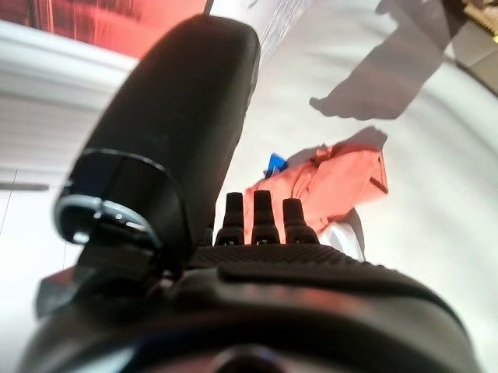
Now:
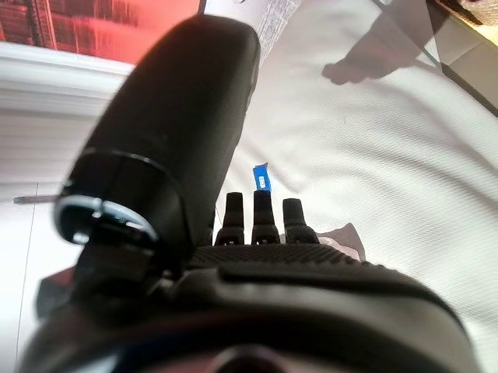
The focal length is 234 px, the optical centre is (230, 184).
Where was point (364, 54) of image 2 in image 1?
[383, 50]
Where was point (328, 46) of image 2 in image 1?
[344, 40]
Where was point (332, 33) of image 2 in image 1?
[349, 27]
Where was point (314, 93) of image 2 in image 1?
[327, 87]
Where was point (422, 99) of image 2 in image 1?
[444, 99]
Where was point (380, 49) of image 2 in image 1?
[400, 46]
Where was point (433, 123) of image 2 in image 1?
[456, 124]
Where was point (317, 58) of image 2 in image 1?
[332, 52]
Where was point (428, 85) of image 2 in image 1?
[450, 86]
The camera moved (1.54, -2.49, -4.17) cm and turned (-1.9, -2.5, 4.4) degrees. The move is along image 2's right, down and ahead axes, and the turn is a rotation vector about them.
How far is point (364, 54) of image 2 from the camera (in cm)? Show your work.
Match in image 1: (383, 50)
Lens distortion: small
With the camera's turn undone = (383, 50) rotated by (1.9, 2.5, -4.4) degrees = (390, 23)
Parallax in y = 23 - 54 = -31 px
Pixels from centre = 23 - 184 = -161 px
Depth = (focal length * move down - pixels from centre * move ahead) / parallax = (234 * (-2.49) - (-161) * (-4.17)) / (-31) = (-582.66 - 671.37) / (-31) = -1254.03 / (-31) = 40.5 cm
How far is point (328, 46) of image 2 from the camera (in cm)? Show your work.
Match in image 1: (344, 40)
Lens distortion: small
With the camera's turn undone = (344, 40) rotated by (1.9, 2.5, -4.4) degrees = (347, 17)
Parallax in y = 17 - 46 = -29 px
Pixels from centre = 17 - 184 = -167 px
Depth = (focal length * move down - pixels from centre * move ahead) / parallax = (234 * (-2.49) - (-167) * (-4.17)) / (-29) = (-582.66 - 696.39) / (-29) = -1279.05 / (-29) = 44.1 cm
